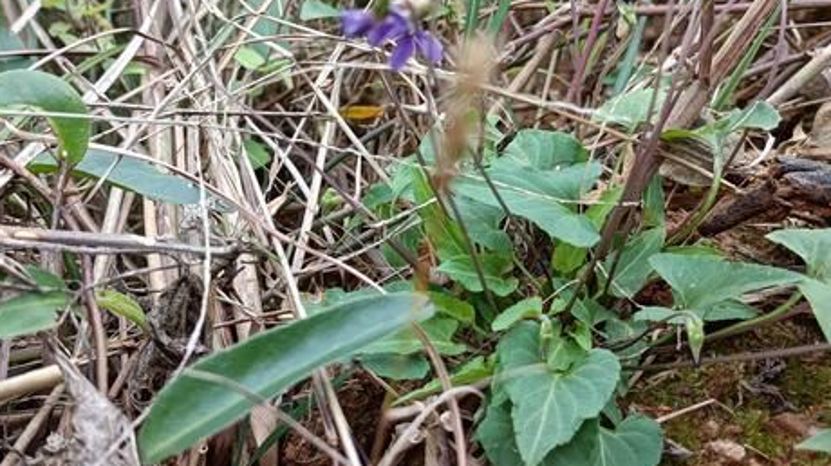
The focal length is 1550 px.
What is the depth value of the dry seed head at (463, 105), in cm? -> 23.0 centimeters.
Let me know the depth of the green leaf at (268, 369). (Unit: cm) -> 26.4 centimeters.
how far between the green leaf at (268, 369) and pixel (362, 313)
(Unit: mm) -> 19 millimeters.
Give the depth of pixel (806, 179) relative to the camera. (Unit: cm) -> 31.7 centimeters.
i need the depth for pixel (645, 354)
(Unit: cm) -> 30.4 centimeters.
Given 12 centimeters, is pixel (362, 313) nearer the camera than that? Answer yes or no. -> No.
